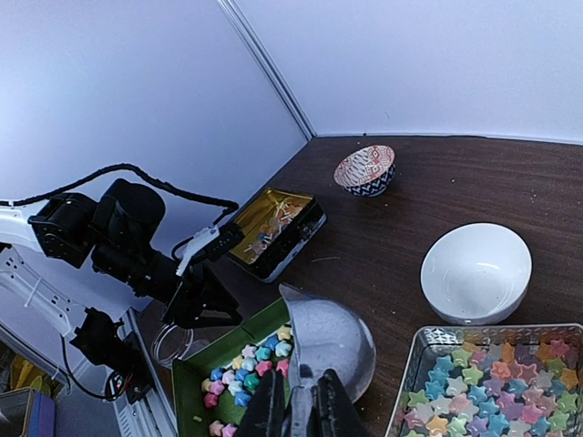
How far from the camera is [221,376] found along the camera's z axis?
1.293 feet

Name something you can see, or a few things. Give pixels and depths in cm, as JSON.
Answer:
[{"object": "scoop", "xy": [337, 332], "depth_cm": 11.7}]

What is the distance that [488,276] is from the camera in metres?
0.30

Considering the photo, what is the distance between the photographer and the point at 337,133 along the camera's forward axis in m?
0.87

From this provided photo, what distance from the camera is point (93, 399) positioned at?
496 millimetres

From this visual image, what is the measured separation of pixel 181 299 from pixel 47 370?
64.3cm

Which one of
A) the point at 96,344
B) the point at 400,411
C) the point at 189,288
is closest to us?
the point at 400,411

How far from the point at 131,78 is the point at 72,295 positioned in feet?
1.80

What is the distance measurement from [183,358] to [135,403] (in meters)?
0.18

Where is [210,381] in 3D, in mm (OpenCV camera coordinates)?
(-124, 240, 394)

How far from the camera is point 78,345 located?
0.42m

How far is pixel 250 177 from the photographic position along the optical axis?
866 mm

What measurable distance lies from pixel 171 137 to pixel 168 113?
0.06 metres

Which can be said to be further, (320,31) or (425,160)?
(320,31)

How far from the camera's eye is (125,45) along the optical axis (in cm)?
58.5

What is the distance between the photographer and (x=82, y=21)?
50.3cm

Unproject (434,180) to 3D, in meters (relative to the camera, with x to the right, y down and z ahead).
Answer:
(0.237, -0.061, 0.493)

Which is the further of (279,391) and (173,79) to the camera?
(173,79)
